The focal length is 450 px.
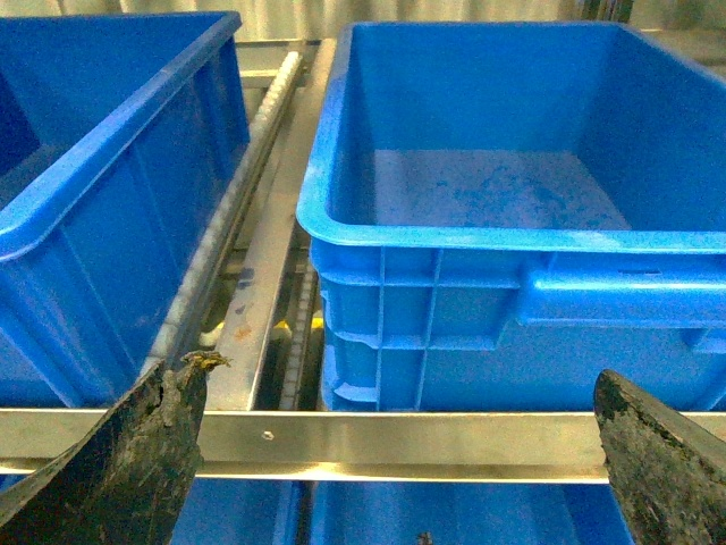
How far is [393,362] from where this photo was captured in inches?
10.86

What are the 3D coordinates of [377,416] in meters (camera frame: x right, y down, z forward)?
(0.009, 0.092, 0.299)

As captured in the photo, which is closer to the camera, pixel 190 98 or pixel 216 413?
pixel 216 413

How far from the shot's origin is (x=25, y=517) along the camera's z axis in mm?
59

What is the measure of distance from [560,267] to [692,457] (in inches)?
6.02

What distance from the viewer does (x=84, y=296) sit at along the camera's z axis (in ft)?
0.933

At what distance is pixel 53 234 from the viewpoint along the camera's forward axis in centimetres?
25.1

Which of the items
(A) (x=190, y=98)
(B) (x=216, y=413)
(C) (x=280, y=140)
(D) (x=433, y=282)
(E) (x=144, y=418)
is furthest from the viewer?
(C) (x=280, y=140)

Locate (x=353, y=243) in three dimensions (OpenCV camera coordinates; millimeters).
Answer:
(-4, -16, 208)

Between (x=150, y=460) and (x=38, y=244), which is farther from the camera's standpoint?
(x=38, y=244)

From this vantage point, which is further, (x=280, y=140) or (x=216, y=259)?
(x=280, y=140)

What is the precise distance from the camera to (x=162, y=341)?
15.29 inches

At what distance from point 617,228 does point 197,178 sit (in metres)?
0.463

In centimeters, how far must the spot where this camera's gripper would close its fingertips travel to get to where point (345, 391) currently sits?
21.4

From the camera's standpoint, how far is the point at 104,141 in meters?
0.289

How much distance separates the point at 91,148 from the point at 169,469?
0.867 feet

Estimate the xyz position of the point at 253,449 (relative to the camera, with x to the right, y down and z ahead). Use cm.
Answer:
(-8.1, 12.7, 33.2)

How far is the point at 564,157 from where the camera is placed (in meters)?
0.629

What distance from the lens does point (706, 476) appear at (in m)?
0.071

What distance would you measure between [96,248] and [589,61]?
581 millimetres

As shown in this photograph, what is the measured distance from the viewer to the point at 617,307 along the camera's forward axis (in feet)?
0.711

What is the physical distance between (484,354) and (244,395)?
170 millimetres

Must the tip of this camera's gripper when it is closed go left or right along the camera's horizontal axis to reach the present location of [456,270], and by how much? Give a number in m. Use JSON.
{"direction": "right", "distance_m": 0.038}

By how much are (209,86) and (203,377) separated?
1.577 ft

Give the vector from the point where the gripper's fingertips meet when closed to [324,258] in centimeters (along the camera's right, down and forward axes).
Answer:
(-2.7, -3.2, 12.9)

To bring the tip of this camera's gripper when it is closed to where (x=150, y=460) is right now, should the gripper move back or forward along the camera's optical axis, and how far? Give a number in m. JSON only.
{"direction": "back", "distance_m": 0.022}

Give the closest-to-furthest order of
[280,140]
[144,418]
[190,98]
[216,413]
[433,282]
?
[144,418]
[433,282]
[216,413]
[190,98]
[280,140]
